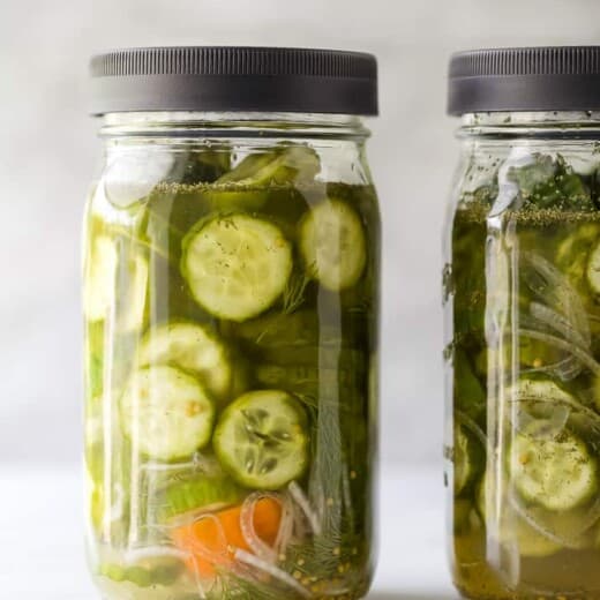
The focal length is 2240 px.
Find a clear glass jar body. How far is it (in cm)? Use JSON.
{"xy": [232, 355], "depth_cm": 73.2}
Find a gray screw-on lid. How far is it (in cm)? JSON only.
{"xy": [235, 81], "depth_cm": 72.2}
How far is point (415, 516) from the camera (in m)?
0.941
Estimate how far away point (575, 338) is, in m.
0.742
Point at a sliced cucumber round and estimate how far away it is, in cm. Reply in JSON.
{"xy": [235, 265], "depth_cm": 73.0}
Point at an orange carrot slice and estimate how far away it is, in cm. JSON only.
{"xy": [224, 535], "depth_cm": 74.1}
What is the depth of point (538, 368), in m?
0.748
